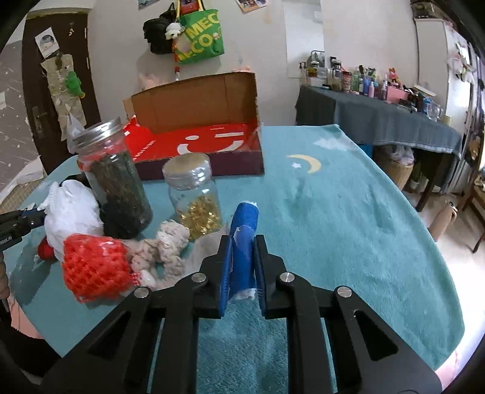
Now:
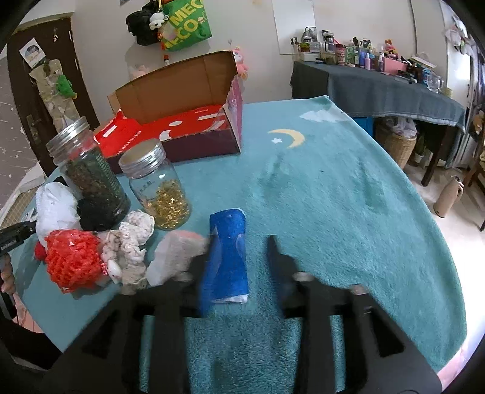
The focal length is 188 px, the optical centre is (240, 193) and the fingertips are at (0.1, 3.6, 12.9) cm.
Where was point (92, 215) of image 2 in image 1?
[118, 221]
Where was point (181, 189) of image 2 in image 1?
[218, 204]
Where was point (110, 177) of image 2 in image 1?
[138, 184]
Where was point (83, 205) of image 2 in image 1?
[108, 209]
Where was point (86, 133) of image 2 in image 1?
[120, 136]
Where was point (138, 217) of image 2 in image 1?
[173, 228]
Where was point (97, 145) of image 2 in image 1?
[128, 150]
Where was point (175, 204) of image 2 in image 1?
[212, 218]
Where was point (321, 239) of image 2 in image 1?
[344, 253]
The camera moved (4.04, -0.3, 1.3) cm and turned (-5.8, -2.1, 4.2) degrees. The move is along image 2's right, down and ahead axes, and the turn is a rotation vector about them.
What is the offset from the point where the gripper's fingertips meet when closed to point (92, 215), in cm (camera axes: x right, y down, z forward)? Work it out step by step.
In image 1: (118, 221)
Lens distortion: too large to triangulate
Depth ~ 14.5 cm
Right of the camera ~ -15.1 cm
Down from the camera ~ 2.2 cm
Offset = (right, down, depth) - fingertips = (-15.1, 2.2, 14.5) - (0.1, 3.6, 12.9) = (-15.2, -1.4, 1.6) cm
Would the fingertips close on that exact spot? no
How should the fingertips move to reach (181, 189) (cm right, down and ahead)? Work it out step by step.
In image 1: (218, 204)
Lens distortion: small
Without the rotation = (218, 204) rotated by (5.8, 2.1, -4.2) degrees = (225, 186)
Disparity in x = 225 - 181 = 44 px
Pixels from centre = 225 - 240 = -15 px
Depth = (focal length * move right - pixels from centre * move ahead) / disparity = (188 * 4.04 - (-15) * 1.3) / 44 = (759.52 - (-19.5)) / 44 = 779.02 / 44 = 17.7 cm
Right of the camera ~ -5.8 cm
Down from the camera ~ -0.4 cm
Offset = (right, down, depth) - fingertips = (-5.8, -0.4, 17.7) - (0.1, 3.6, 12.9) = (-5.9, -4.0, 4.8) cm
Would the fingertips close on that exact spot? no
